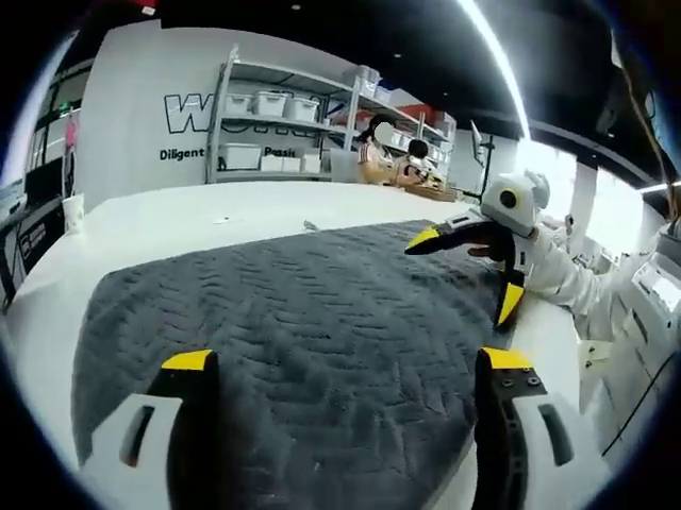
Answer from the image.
Work out which of the point at 227,128 and the point at 475,174 is closer to the camera.
[A] the point at 227,128
[B] the point at 475,174
Answer: [A] the point at 227,128
Let me know whether the point at 175,151 is farther from the camera than 4 m.
[A] Yes
[B] No
Answer: [B] No
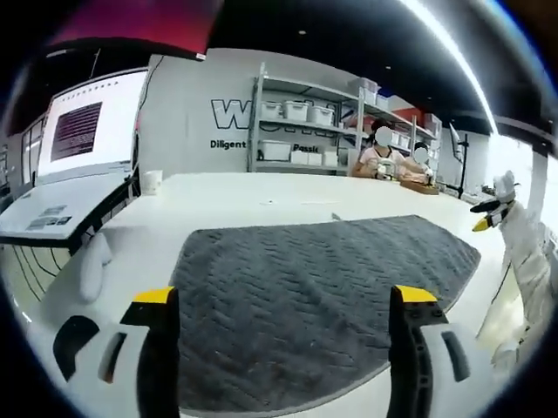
Work out which of the point at 413,121 and the point at 173,109 is closer to the camera.
[A] the point at 173,109
[B] the point at 413,121
Answer: [A] the point at 173,109
Let me know whether the point at 278,218 is farther from the camera than 0.3 m.
[A] No
[B] Yes
Answer: [B] Yes
